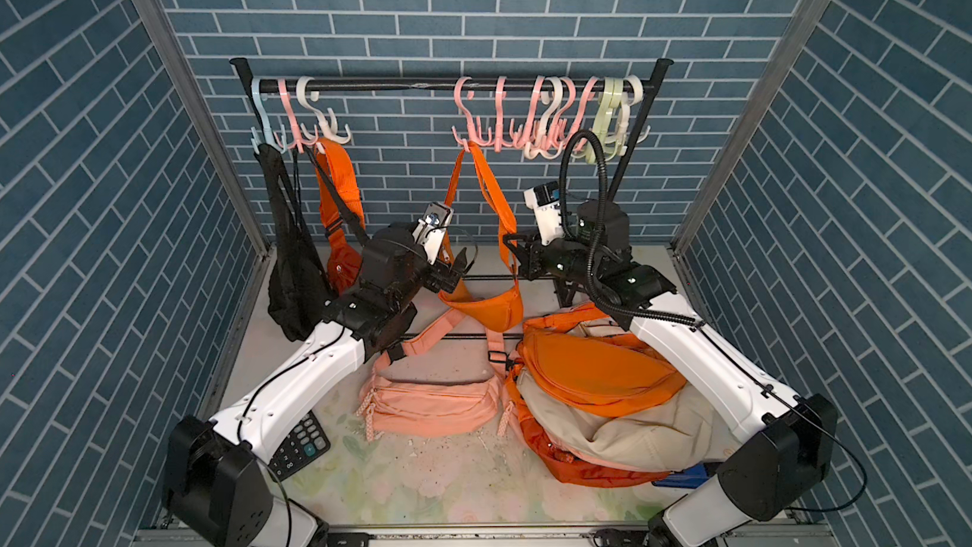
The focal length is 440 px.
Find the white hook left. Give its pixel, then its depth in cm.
(324, 130), 72.6 cm
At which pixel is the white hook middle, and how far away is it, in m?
(536, 153), 0.734 m
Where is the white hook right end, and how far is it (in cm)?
(633, 88), 65.6 cm
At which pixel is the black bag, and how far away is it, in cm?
(300, 288), 83.4 cm
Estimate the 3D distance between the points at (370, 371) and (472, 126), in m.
0.536
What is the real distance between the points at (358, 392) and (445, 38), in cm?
73.2
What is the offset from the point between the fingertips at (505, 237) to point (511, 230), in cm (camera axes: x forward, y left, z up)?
-2.1, -0.9, 1.1
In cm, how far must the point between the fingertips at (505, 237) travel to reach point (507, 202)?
6.3
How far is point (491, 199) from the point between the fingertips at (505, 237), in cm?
7.8
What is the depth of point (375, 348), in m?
0.587
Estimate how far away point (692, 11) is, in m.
0.812
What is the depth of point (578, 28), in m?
0.833
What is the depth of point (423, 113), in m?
0.963
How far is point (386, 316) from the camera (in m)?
0.582
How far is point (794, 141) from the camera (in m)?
0.863
